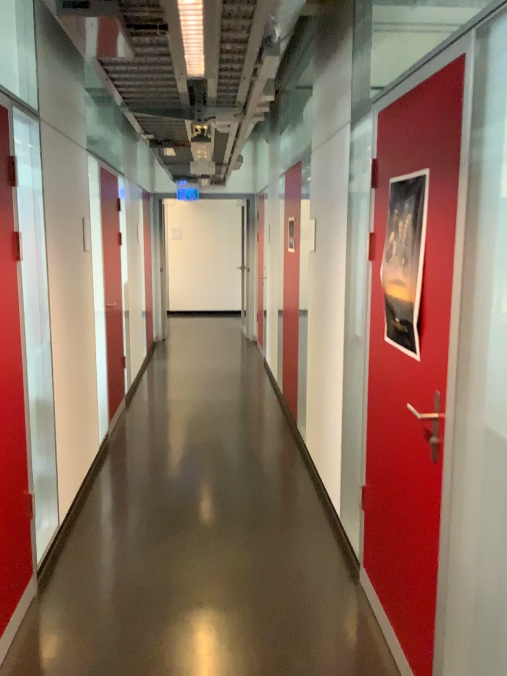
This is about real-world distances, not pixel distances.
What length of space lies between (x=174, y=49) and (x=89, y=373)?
7.82 ft

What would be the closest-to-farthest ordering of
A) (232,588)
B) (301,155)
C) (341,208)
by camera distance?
(232,588) < (341,208) < (301,155)

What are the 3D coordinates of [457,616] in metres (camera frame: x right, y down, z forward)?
(0.60, 0.81, 1.92)

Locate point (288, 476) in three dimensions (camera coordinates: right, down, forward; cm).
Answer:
(23, 91, 431)

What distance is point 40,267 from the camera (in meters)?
2.99

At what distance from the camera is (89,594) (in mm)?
2926

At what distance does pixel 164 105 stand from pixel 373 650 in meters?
2.91

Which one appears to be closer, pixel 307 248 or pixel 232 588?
pixel 232 588

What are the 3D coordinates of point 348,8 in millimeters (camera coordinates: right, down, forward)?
(459, -1594, 3187)

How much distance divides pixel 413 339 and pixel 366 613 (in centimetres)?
131

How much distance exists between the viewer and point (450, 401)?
1.94 meters

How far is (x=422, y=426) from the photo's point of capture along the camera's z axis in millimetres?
2120

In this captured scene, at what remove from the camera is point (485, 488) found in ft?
5.49

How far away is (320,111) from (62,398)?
7.34ft

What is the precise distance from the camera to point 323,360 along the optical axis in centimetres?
392

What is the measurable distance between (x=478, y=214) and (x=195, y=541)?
2.32 metres

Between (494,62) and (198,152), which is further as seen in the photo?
(198,152)

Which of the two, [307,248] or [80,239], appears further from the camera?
[307,248]

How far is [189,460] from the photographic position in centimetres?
467

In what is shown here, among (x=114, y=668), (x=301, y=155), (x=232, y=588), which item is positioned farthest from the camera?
(x=301, y=155)

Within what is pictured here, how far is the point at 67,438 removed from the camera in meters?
3.66

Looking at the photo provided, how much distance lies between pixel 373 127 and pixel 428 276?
4.24ft

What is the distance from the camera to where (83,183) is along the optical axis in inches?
159
